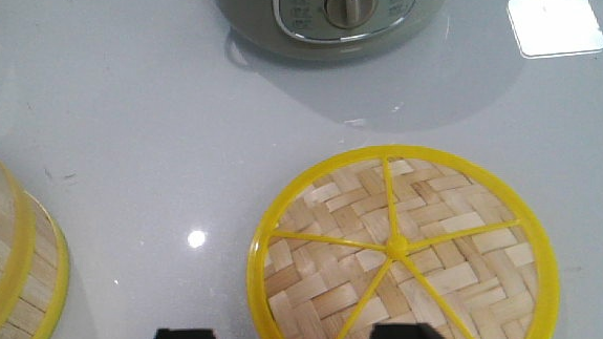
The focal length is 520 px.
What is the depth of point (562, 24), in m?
0.505
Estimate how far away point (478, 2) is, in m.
0.532
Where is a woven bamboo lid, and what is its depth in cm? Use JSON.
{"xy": [458, 259], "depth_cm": 36.0}
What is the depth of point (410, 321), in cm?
34.1
